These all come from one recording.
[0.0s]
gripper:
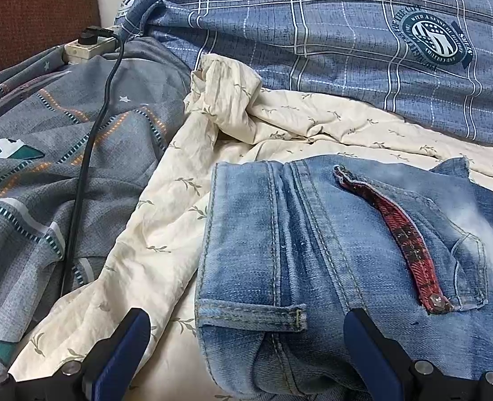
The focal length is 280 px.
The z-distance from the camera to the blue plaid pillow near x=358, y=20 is 13.9 inches.
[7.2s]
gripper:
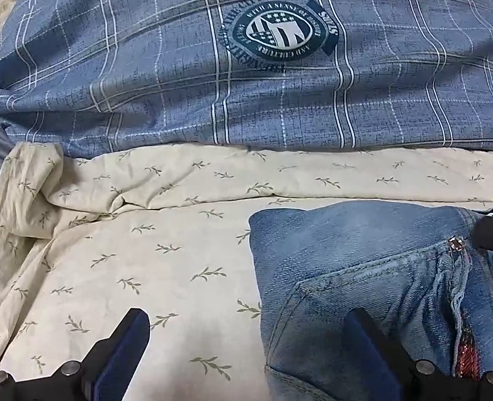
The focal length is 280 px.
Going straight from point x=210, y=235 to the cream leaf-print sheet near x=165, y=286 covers 2.5 inches.
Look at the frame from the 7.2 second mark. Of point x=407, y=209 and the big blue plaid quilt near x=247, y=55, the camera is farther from the big blue plaid quilt near x=247, y=55.
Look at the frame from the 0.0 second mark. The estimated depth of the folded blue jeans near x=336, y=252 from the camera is 5.5 inches.
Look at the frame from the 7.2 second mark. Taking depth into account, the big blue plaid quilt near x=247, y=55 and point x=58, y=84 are 10.7 inches apart.
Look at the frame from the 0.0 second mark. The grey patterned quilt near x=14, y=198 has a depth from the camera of 5.4 inches.
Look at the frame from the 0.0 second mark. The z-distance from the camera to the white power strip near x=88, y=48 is 13.8 inches.
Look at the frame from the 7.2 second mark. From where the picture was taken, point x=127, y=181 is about 12.4 inches away.
